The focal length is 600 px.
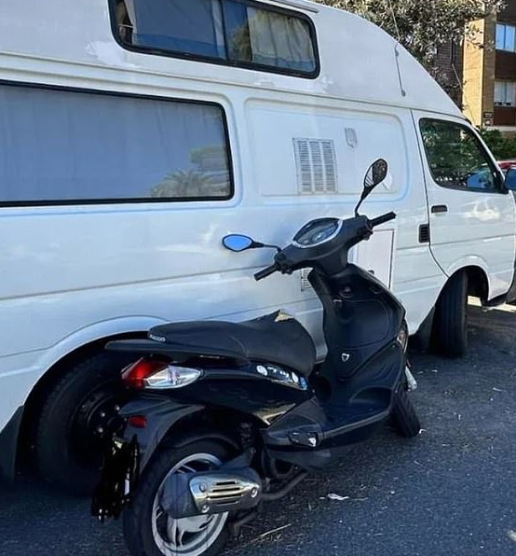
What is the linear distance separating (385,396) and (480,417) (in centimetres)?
121

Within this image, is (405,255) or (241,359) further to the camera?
(405,255)

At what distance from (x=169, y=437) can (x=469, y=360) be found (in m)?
3.55

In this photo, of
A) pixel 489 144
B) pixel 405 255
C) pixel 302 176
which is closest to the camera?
pixel 302 176

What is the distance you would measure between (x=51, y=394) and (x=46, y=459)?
0.32 metres

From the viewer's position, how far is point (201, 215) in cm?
316

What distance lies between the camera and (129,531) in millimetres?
2370

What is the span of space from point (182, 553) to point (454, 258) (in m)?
3.23

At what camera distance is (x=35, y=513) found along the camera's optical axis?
3.05 metres

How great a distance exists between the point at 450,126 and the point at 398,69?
81cm

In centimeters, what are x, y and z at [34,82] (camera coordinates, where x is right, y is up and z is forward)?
(-98, 86, 266)

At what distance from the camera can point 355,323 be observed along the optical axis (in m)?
3.52

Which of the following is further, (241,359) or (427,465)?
(427,465)

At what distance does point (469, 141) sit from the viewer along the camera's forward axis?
509cm

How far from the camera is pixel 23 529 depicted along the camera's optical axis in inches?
115

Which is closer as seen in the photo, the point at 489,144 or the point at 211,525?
the point at 211,525

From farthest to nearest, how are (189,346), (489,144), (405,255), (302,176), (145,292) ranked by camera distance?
(489,144) > (405,255) > (302,176) > (145,292) > (189,346)

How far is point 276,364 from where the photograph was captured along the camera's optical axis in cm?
272

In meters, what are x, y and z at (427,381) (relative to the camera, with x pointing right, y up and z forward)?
(1.36, -0.82, 4.78)

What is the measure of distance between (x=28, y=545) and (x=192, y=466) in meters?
0.91

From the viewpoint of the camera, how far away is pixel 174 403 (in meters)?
2.46

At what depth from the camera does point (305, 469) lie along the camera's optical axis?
9.20ft

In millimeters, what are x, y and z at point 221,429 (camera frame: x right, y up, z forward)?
(-160, -661, 2623)
